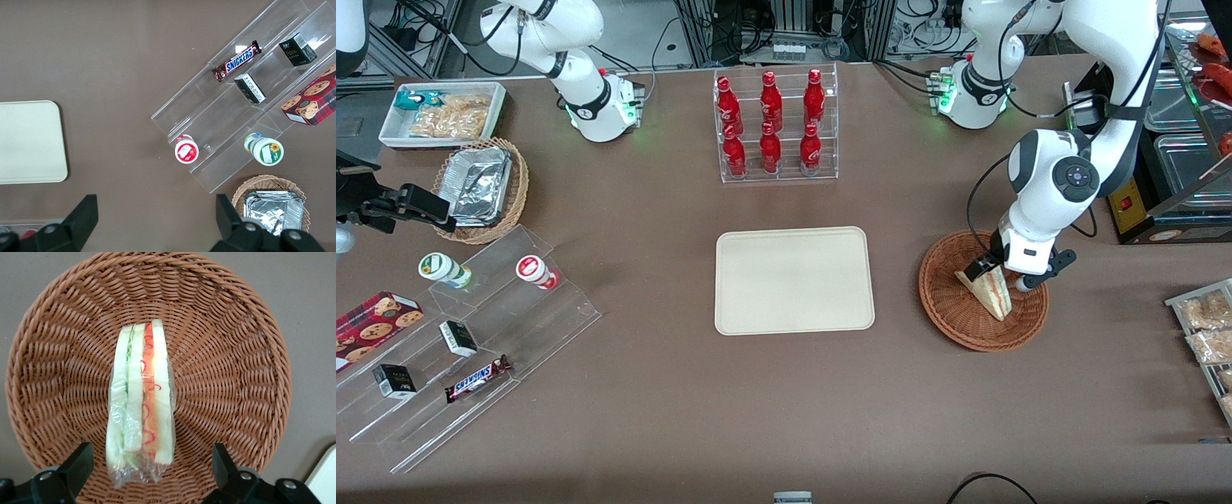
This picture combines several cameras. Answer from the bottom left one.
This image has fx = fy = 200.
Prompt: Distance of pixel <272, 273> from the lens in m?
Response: 0.253 metres.

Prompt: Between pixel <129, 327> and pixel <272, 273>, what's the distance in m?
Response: 0.192 metres.

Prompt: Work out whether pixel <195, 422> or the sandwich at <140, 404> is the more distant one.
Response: Pixel <195, 422>.

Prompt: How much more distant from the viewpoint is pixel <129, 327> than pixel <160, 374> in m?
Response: 0.036 metres.

